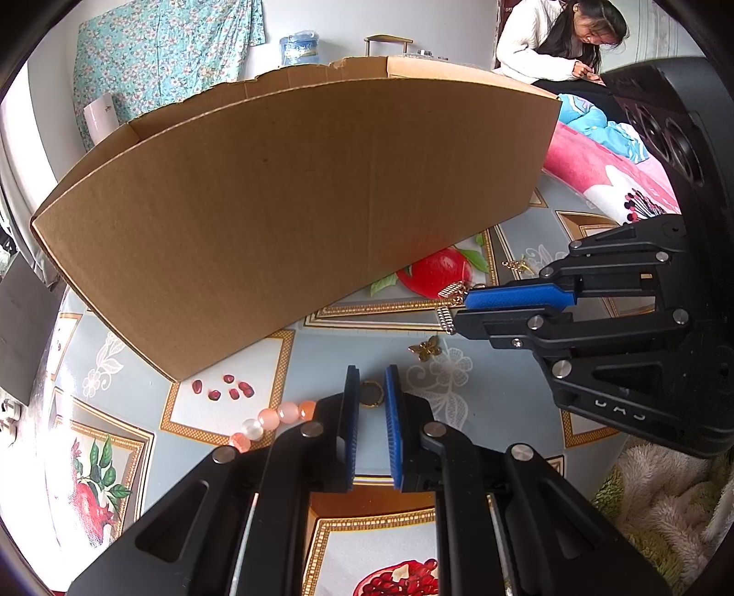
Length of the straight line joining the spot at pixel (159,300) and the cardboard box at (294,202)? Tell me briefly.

Estimated: 65 millimeters.

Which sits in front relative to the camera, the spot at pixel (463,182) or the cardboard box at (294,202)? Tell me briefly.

I'd say the cardboard box at (294,202).

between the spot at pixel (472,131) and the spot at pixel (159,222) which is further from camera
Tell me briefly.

Farther: the spot at pixel (472,131)

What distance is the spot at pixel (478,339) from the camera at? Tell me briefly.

It's 136 millimeters away.

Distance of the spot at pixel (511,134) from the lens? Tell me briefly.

The camera is 129 millimeters from the spot at pixel (511,134).

